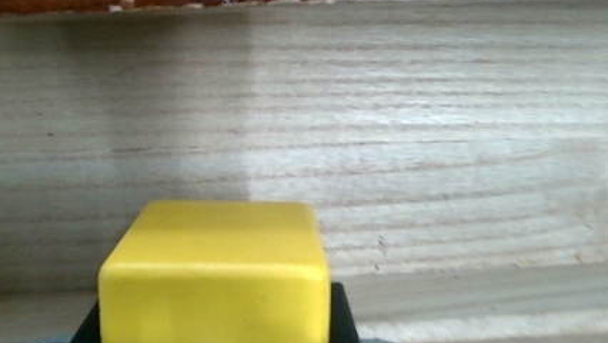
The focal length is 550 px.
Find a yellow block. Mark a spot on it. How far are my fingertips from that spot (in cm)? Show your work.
Where the fingertips would meet: pixel (229, 312), depth ≈ 16.4 cm
Yellow block: pixel (213, 287), depth ≈ 12.3 cm
Forward = object depth - fingertip depth = 12.3 - 16.4 = -4.1 cm
Right of the fingertips ≈ -0.1 cm
Down from the fingertips ≈ -2.0 cm
Total distance = sqrt(forward^2 + right^2 + down^2) = sqrt((-4.1)^2 + (-0.1)^2 + (-2.0)^2) = 4.6 cm
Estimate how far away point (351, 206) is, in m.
0.217
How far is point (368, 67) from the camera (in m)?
0.212
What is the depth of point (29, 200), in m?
0.206
